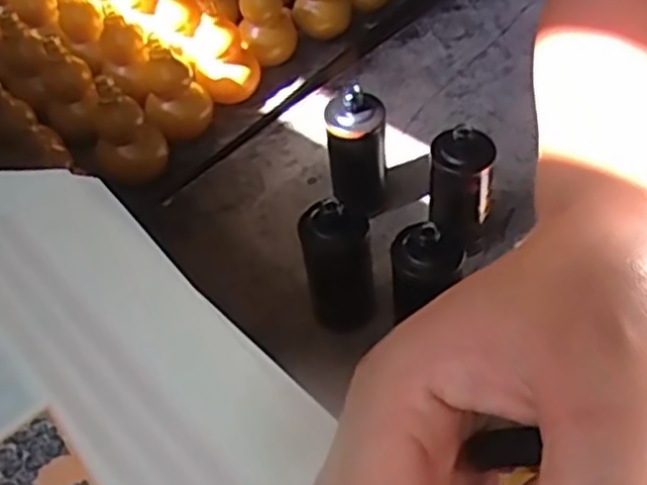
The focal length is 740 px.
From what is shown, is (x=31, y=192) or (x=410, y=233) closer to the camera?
(x=31, y=192)

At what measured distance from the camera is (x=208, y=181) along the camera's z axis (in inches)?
43.45

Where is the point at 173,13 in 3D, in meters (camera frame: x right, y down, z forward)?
(-0.236, -0.365, 1.194)

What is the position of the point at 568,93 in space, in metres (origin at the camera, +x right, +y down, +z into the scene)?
(0.107, -0.065, 0.317)

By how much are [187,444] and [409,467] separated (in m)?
0.171

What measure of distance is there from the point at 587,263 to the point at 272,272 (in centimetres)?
80.4

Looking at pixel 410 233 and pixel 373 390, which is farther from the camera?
pixel 410 233

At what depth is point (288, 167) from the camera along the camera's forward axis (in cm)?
110.8

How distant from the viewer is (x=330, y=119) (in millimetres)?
945

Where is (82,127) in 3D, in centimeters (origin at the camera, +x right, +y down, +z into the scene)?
(-35.6, -17.2, 113.2)

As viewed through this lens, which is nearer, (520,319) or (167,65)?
(520,319)

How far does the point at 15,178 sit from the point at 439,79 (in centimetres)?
90.0

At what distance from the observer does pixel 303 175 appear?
1096mm

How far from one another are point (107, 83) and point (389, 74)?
455 mm

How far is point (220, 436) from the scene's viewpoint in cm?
30.9

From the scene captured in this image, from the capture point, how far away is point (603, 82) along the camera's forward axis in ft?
1.001

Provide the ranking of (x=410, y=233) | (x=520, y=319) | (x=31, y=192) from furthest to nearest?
(x=410, y=233) > (x=31, y=192) > (x=520, y=319)

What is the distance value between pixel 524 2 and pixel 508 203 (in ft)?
1.632

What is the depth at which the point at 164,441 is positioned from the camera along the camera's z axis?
312mm

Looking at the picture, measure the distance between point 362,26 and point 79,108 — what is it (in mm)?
493

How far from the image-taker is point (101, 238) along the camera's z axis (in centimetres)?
38.6

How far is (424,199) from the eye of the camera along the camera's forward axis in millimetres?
1031

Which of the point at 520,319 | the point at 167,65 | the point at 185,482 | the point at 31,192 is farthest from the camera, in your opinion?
the point at 167,65
